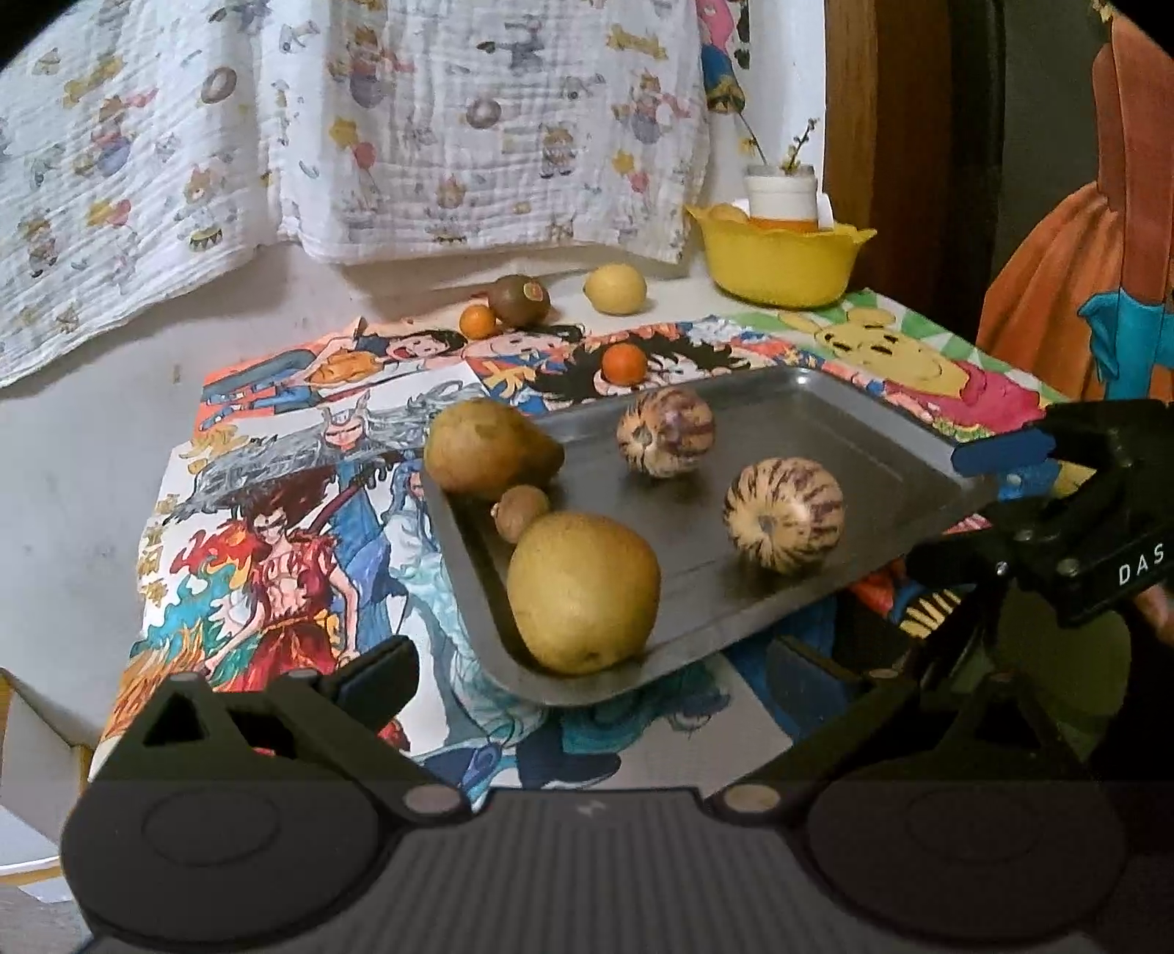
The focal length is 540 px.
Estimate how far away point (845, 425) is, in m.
0.343
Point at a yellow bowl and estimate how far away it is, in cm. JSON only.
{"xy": [778, 261], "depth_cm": 50.0}
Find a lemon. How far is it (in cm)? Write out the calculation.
Location: (615, 288)
Opposite edges: (582, 289), (647, 289)
Span in the image = 647 - 582 = 65 px
Physical span ≈ 6.6 cm
Depth = focal length · physical span / span in the image = 540 · 6.6 / 65 = 54.8 cm
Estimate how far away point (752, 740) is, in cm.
17.0
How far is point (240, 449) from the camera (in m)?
0.324
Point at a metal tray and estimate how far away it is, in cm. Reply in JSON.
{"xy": [866, 441], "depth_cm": 32.8}
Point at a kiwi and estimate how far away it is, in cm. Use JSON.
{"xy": [519, 299], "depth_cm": 48.2}
